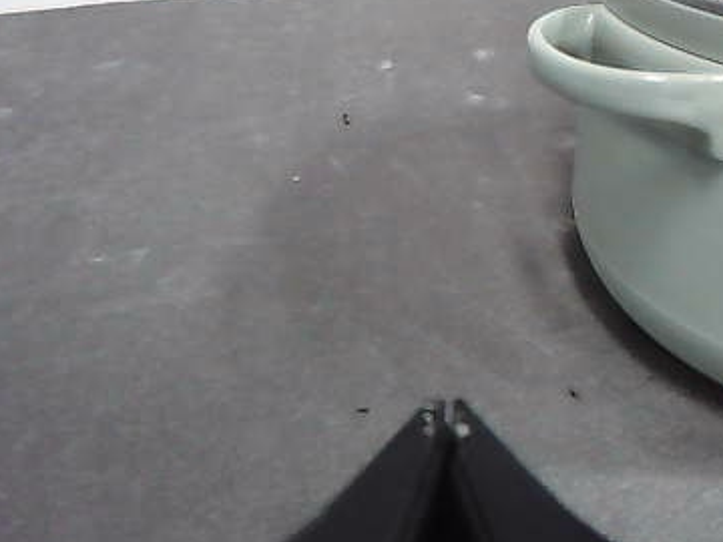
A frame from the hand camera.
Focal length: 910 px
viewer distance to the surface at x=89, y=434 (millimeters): 320
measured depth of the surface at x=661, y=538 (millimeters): 255
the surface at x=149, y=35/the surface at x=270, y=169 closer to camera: surface at x=270, y=169
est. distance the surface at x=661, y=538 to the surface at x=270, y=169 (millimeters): 287
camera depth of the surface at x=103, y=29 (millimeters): 704
